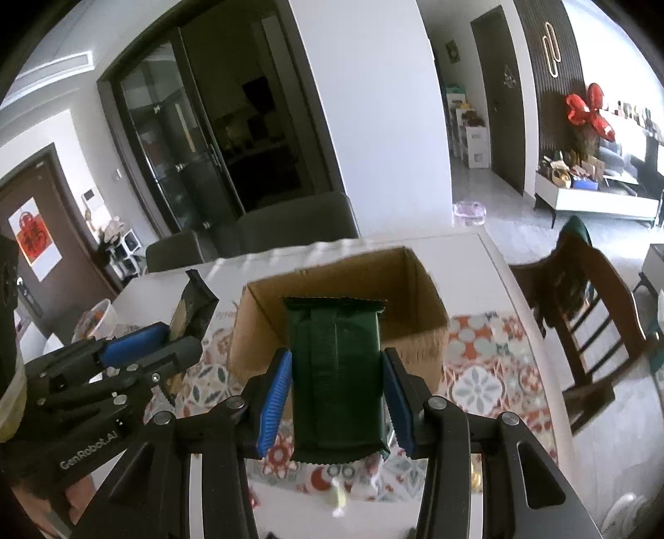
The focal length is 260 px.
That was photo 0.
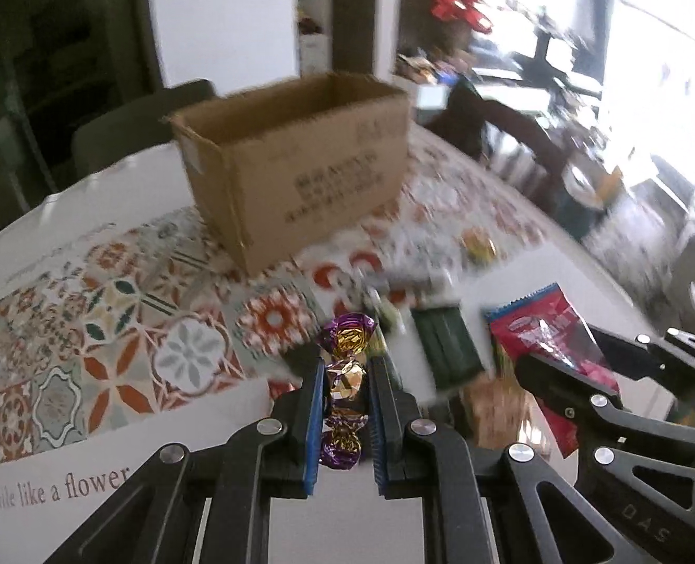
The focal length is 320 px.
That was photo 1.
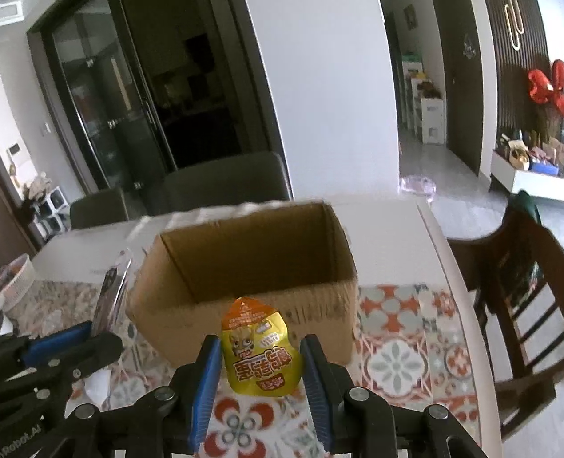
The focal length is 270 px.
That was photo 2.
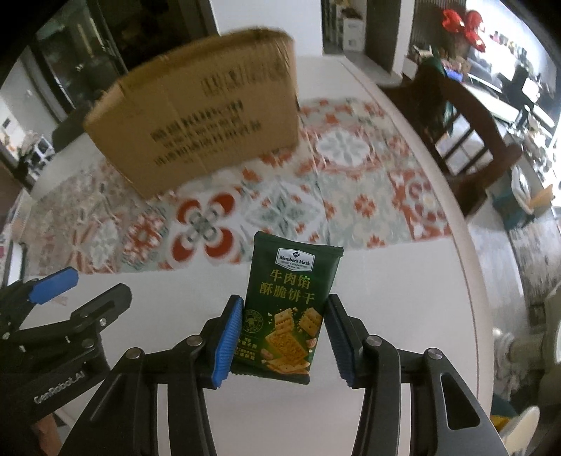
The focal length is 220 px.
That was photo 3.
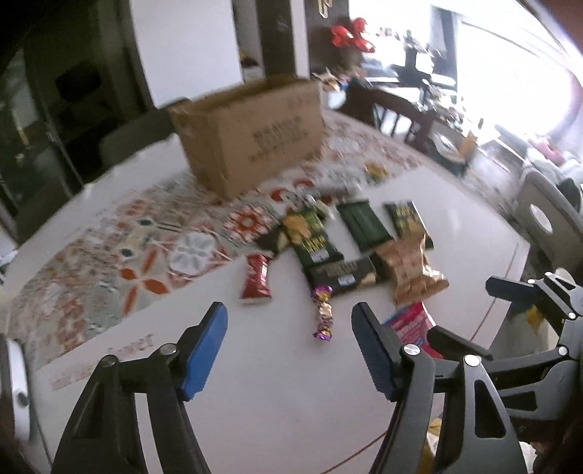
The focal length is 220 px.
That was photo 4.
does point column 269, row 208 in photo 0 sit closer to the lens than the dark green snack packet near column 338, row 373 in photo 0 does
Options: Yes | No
No
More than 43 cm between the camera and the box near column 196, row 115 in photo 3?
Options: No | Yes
No
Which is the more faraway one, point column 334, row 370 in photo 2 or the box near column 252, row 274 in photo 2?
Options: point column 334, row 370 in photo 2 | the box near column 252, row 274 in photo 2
the box near column 252, row 274 in photo 2
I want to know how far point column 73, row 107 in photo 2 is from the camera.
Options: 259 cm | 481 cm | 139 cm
139 cm
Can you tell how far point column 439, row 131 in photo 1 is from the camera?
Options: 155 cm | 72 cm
72 cm
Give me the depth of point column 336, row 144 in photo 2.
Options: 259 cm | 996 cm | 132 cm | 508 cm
132 cm
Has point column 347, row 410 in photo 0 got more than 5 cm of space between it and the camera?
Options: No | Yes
Yes
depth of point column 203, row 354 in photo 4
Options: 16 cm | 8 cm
8 cm
